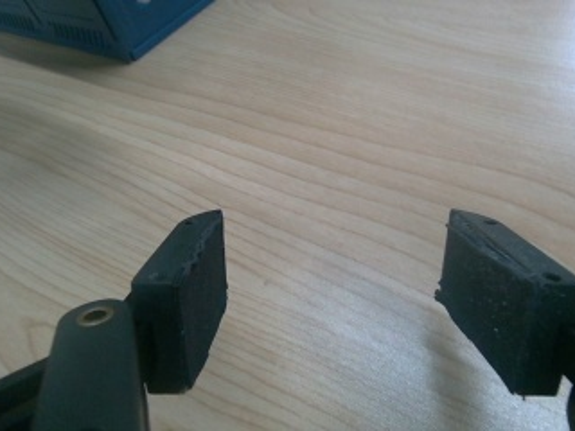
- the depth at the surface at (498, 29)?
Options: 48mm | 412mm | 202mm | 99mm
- 202mm
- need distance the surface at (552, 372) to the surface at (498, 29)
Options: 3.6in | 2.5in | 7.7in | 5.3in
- 7.7in
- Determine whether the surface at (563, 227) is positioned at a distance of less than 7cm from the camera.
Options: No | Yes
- No
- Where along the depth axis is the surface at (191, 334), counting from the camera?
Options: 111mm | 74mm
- 74mm
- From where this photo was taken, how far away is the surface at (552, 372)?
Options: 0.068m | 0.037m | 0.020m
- 0.068m
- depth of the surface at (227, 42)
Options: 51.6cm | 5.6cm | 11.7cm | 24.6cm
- 24.6cm
